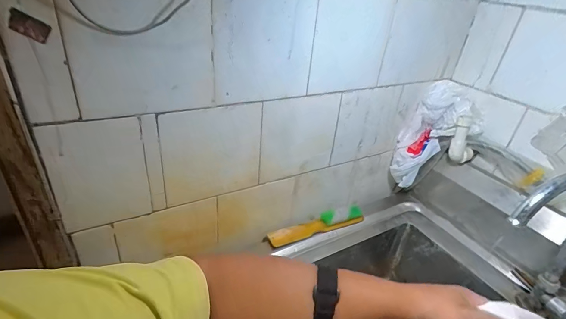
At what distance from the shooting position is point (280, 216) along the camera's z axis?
592 millimetres

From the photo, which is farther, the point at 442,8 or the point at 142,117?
the point at 442,8

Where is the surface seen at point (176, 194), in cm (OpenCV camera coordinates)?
(-15.9, 5.2, 46.9)

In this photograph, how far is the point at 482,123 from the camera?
615mm

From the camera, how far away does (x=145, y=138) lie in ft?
1.337

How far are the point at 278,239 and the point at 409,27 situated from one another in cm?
44.2

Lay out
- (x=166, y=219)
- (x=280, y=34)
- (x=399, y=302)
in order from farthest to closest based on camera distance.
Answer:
(x=166, y=219), (x=280, y=34), (x=399, y=302)

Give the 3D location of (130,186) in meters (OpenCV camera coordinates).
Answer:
(-0.205, 0.037, 0.422)

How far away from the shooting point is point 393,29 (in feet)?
1.711

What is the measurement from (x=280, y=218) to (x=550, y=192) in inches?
15.67

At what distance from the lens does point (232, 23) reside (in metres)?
0.390

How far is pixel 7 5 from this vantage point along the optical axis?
0.287 metres

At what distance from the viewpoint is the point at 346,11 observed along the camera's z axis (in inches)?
18.14

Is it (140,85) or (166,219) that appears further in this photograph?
(166,219)

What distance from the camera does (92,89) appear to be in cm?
35.2

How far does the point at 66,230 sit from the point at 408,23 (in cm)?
60.8

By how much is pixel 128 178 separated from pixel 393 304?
35.4cm

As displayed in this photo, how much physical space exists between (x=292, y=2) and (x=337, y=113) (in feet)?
0.672

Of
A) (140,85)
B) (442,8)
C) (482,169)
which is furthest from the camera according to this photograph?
(482,169)

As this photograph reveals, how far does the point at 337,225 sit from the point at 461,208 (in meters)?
0.274

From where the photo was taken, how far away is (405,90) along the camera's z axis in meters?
0.615

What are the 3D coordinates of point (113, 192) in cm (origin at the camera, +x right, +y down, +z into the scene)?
(-22.4, 4.3, 41.4)

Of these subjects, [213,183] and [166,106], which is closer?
[166,106]
